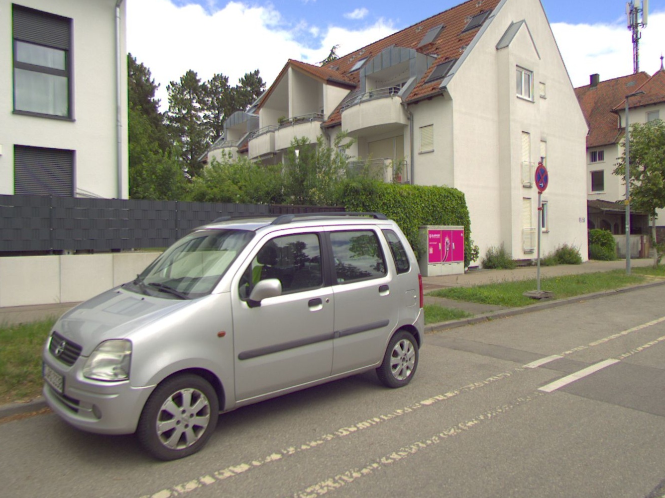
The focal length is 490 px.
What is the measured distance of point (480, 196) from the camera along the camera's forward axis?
1939 cm

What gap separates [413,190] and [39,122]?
10424mm

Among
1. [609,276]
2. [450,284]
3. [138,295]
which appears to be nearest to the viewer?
[138,295]

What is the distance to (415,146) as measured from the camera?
19.7 m

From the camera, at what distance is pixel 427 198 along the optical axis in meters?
16.4

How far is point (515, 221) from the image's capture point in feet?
66.0

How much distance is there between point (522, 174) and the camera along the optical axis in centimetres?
2041

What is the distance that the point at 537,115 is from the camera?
21231mm

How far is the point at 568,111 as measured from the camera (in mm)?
24278

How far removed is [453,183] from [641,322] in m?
10.5

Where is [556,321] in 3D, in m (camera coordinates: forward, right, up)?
(8.59, 3.82, -1.18)

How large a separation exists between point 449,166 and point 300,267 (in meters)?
14.8

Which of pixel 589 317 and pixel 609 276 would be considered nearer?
pixel 589 317

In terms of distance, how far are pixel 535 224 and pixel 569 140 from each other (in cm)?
608

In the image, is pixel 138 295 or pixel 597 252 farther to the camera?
pixel 597 252

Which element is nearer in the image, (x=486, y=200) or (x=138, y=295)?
(x=138, y=295)

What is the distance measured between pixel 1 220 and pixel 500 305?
9.45m

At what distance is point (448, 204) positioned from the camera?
17.1m

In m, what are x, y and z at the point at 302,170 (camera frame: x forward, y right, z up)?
(15.96, -0.97, 2.46)

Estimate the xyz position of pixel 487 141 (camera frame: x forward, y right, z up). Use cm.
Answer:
(1963, 611, 410)

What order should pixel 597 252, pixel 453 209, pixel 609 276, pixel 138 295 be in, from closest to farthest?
pixel 138 295 → pixel 609 276 → pixel 453 209 → pixel 597 252

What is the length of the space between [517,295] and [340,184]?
20.6ft

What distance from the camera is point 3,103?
9.70m
